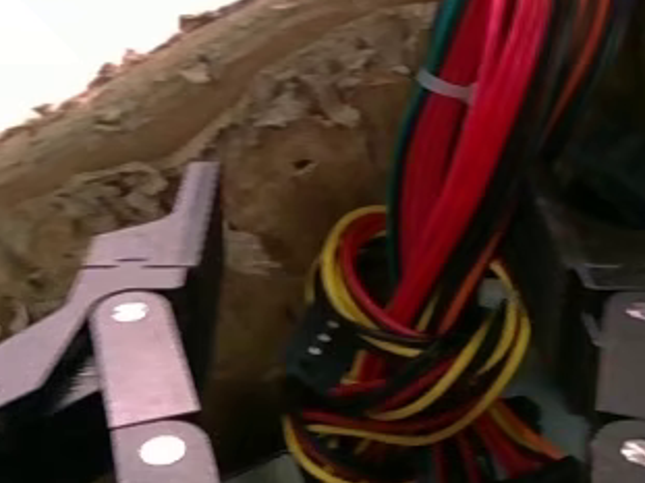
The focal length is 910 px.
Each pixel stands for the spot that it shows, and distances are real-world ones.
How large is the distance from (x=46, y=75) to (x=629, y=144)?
1.621 feet

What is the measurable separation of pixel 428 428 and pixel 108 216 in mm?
77

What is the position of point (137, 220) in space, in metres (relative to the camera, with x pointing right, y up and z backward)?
(-0.037, 0.004, -0.183)

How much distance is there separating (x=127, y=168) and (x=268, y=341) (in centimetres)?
6.2

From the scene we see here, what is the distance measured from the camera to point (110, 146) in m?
0.172

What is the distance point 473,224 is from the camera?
0.497 feet

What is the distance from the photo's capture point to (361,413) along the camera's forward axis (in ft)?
0.605

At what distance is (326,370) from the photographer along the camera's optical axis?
0.185 metres

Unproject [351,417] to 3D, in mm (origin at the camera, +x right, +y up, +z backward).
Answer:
(6, -35, -186)

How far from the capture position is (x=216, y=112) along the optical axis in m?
0.174

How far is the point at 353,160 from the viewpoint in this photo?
18.8 centimetres

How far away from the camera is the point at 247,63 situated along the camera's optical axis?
168mm

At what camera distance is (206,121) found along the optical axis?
0.174 metres

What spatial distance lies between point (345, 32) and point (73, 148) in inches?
2.22

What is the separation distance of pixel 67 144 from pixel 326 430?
78mm

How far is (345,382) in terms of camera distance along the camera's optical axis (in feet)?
0.603

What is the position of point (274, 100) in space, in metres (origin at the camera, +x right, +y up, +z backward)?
(-0.009, 0.028, -0.175)
